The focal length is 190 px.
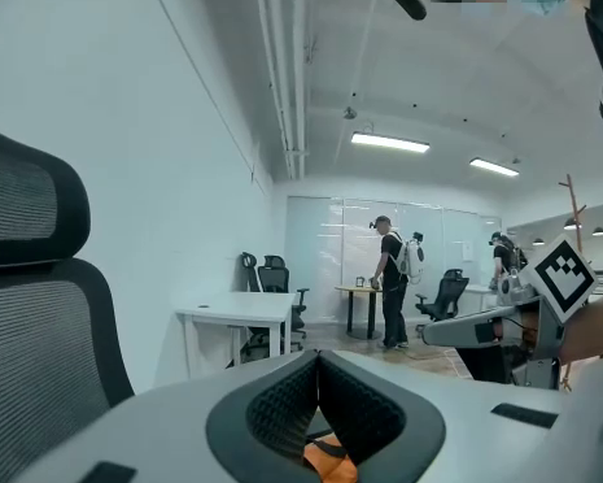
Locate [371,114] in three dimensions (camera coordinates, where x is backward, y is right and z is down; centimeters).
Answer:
(-295.5, 115.8, -220.0)

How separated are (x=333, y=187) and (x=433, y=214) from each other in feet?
7.680

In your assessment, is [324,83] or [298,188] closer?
[324,83]

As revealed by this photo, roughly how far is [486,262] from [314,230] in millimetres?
4390

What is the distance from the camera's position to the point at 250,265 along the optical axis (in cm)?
217.2

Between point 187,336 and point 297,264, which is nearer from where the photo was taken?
point 187,336

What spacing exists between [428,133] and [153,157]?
429.0 centimetres

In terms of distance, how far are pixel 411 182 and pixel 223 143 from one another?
395.3 centimetres

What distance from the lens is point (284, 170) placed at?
3.963 meters

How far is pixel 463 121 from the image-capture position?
284.7 cm

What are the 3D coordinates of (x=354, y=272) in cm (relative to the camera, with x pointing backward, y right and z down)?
(-366.1, 102.9, 58.6)

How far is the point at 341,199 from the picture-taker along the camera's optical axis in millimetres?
3877

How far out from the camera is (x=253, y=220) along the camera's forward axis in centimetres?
257.1

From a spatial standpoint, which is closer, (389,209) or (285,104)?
(285,104)

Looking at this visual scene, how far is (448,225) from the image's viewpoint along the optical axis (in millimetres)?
3801

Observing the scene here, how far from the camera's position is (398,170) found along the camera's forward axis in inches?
156.11

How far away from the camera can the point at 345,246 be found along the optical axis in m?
3.739

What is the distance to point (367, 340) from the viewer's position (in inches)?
102.91

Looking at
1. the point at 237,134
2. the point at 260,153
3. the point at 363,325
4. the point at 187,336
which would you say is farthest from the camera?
the point at 363,325

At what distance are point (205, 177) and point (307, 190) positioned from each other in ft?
9.148

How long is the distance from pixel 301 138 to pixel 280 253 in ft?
6.662

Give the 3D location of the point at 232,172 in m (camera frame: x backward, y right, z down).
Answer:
(-1.805, -0.659, -0.668)

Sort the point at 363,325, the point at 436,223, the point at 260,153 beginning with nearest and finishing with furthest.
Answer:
the point at 260,153
the point at 363,325
the point at 436,223
